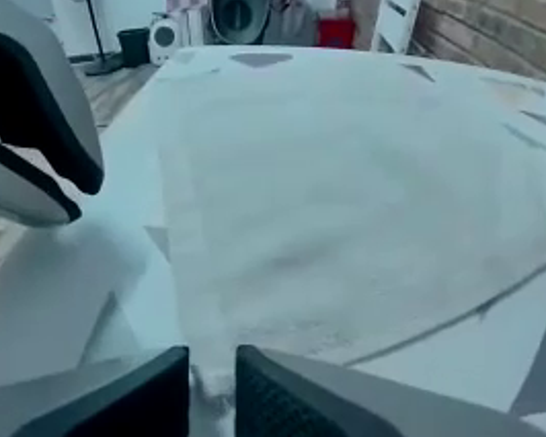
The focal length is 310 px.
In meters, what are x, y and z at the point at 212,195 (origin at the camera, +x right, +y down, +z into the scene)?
(-0.035, -0.013, 0.180)

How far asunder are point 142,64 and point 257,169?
287.2 cm

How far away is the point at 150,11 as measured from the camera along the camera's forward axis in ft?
7.24

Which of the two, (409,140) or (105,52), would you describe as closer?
(409,140)

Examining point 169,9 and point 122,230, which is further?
point 169,9

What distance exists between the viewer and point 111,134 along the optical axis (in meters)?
0.23

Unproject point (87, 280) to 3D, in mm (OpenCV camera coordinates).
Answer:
(-88, 31, 132)

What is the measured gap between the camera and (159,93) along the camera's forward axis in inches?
11.32

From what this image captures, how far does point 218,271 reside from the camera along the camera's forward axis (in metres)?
0.14

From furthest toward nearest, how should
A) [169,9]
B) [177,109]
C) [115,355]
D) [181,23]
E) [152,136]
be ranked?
1. [181,23]
2. [169,9]
3. [177,109]
4. [152,136]
5. [115,355]

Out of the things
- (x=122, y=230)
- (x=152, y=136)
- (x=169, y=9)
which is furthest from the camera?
(x=169, y=9)

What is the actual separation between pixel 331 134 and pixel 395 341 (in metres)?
0.16

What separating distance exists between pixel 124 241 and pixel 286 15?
2243 mm

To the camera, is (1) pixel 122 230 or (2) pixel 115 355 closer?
(2) pixel 115 355

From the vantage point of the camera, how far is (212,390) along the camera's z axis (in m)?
0.11

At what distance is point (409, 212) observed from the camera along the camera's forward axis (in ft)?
0.59

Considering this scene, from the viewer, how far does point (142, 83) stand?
7.051 feet

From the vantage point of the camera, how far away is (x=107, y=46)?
7.869 ft

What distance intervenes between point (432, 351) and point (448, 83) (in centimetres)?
34.1

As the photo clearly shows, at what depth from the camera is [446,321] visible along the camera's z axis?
0.432ft

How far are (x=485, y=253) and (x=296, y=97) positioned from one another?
20.3 cm

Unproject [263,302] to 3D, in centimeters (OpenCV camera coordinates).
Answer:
(-0.3, 3.7, 13.3)

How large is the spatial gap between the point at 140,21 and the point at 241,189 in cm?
292.0
